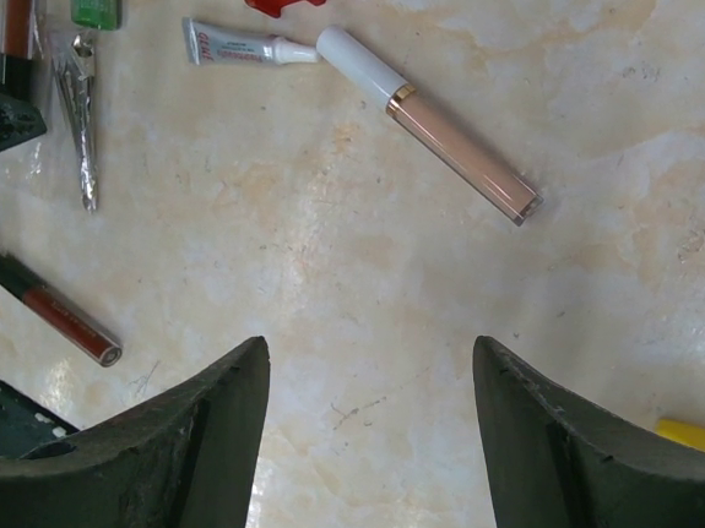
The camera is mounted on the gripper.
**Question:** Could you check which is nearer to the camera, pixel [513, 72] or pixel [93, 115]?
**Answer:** pixel [513, 72]

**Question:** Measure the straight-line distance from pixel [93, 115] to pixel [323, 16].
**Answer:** 139 mm

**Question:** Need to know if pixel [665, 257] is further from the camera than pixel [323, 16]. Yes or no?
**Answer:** no

